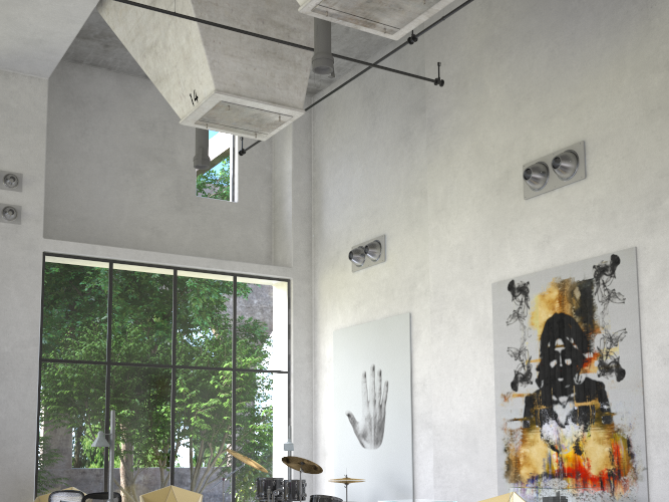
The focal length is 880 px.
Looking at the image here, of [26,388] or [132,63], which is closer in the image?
[26,388]

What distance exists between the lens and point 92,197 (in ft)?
51.6

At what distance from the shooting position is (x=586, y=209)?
10448 millimetres

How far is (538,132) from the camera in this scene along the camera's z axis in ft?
37.2

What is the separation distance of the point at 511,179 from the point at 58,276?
2460 centimetres

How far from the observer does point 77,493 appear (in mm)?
11218

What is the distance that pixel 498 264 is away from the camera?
11635 millimetres

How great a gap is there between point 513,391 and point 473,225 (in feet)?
7.94

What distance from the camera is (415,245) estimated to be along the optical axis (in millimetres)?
14074

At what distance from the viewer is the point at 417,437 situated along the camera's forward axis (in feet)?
44.0

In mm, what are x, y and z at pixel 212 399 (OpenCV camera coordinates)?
(-4644, 5608, 33019)

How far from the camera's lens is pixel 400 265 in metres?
14.4

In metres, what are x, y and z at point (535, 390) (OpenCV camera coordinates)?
(2.47, 1.71, 10.73)

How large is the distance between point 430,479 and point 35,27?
8828 mm

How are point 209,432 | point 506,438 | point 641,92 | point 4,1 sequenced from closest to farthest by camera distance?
point 641,92 → point 506,438 → point 4,1 → point 209,432

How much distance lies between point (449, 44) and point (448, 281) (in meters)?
3.47

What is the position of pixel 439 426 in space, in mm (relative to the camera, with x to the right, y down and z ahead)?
(1489, 2469, 12259)

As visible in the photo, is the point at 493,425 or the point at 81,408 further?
the point at 81,408

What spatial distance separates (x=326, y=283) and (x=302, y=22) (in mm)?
6053

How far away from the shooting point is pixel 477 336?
11810mm

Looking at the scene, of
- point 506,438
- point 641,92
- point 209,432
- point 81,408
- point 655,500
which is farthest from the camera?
point 209,432

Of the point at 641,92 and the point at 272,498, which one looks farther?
the point at 272,498

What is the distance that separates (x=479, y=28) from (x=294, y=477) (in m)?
8.28
